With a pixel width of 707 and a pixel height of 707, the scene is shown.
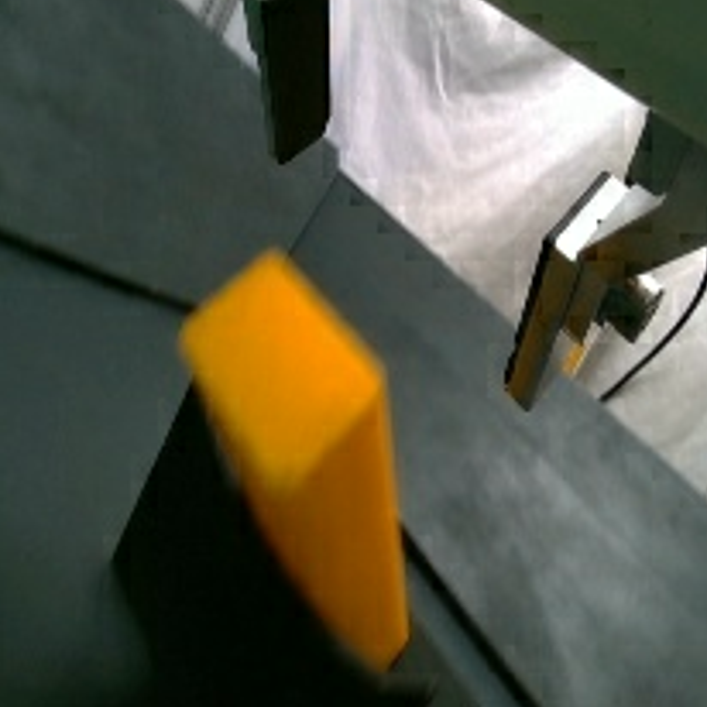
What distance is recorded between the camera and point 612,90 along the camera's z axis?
59.9 centimetres

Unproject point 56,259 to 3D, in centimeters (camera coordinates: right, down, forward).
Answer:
(-20.2, -4.8, 36.8)

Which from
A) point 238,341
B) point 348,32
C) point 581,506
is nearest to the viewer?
point 238,341

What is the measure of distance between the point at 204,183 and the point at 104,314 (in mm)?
147

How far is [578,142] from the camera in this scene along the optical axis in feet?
1.985

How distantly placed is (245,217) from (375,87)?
0.370 metres

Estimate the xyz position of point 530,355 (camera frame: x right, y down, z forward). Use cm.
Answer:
(4.1, 0.0, 12.5)

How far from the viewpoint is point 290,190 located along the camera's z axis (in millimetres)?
574

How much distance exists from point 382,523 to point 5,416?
179 mm

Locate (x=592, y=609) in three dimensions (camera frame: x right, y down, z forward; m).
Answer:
(0.163, 0.131, 0.363)

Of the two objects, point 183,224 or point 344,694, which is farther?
point 183,224

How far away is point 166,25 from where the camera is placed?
453 mm

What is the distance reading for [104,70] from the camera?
40.3 centimetres

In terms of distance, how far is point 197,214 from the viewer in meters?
0.466

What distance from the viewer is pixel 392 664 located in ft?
0.785

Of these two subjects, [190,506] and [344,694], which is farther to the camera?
[190,506]

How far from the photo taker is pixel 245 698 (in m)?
0.172

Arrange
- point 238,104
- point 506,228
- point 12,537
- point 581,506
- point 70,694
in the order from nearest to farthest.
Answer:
point 70,694 → point 12,537 → point 581,506 → point 238,104 → point 506,228

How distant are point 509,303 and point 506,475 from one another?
233 mm

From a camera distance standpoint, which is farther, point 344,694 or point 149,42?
point 149,42

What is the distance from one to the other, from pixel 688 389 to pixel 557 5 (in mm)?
535

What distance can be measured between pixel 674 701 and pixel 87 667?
0.339 m

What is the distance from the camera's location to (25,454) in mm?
228
